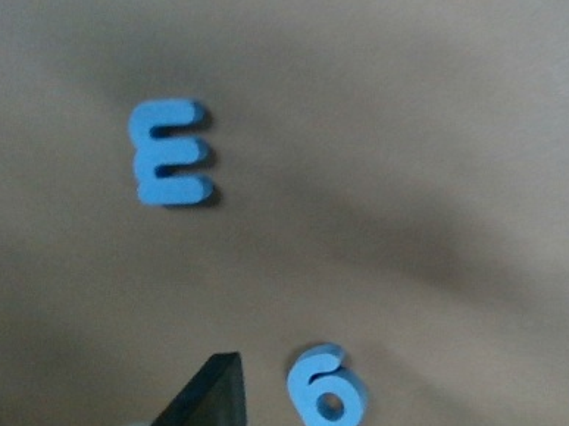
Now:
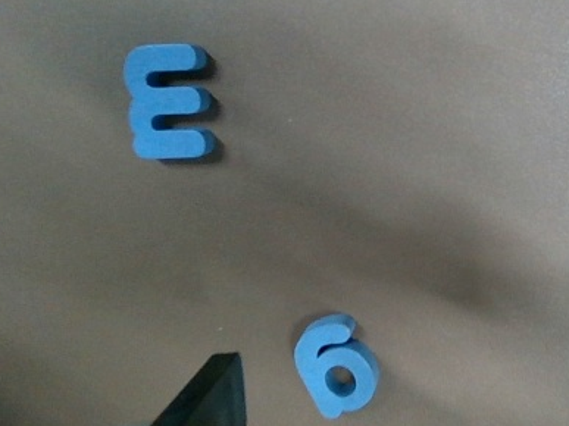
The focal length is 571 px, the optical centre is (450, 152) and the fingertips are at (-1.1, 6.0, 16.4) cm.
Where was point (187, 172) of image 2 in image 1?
[187, 216]
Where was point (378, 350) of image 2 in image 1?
[367, 374]
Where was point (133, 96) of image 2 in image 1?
[137, 148]
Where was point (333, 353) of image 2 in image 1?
[323, 381]
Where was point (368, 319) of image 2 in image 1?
[356, 348]
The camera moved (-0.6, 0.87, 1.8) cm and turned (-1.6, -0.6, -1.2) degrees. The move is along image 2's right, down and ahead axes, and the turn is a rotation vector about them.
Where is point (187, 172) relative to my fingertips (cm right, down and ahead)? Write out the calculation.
Same point in image 1: (187, 216)
Lens distortion: small
Without the rotation = (187, 216) rotated by (1.6, 0.6, 1.2) degrees = (194, 194)
Parallax in y = 194 - 172 = 22 px
Pixels from centre = 194 - 152 = 42 px
Depth = (focal length * move down - pixels from centre * move ahead) / parallax = (571 * 0.87 - 42 * 1.8) / 22 = (496.77 - 75.6) / 22 = 421.17 / 22 = 19.1 cm
Right of the camera = (x - centre x) * depth / focal length = (187 - 450) * 19.1 / 571 = -8.8 cm
Down from the camera = (y - centre y) * depth / focal length = (172 - 152) * 19.1 / 571 = 0.7 cm
From the fingertips = (right, down, depth) - fingertips = (-8.8, 0.7, 19.1) - (-1.1, 6.0, 16.4) = (-7.7, -5.3, 2.7) cm
Between the fingers? no
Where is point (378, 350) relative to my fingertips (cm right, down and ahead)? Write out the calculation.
Same point in image 1: (367, 374)
Lens distortion: small
Without the rotation = (367, 374) rotated by (1.6, 0.6, 1.2) degrees = (370, 354)
Parallax in x = 370 - 378 = -8 px, too small to triangulate
Depth ~ 19.9 cm
Right of the camera = (x - centre x) * depth / focal length = (378 - 450) * 19.9 / 571 = -2.5 cm
Down from the camera = (y - centre y) * depth / focal length = (350 - 152) * 19.9 / 571 = 6.9 cm
From the fingertips = (right, down, depth) - fingertips = (-2.5, 6.9, 19.9) - (-1.1, 6.0, 16.4) = (-1.4, 0.9, 3.5) cm
Between the fingers? no
